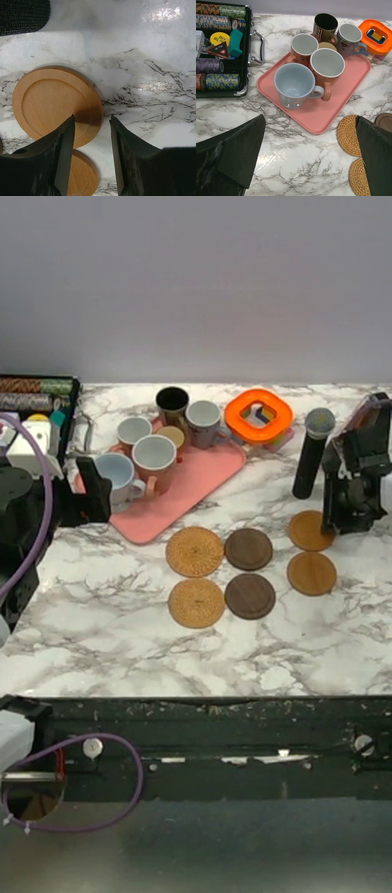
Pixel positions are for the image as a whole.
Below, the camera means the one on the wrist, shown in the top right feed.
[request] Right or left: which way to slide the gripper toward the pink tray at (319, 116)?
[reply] Right.
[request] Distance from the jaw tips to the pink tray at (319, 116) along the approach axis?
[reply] 6.0 in.
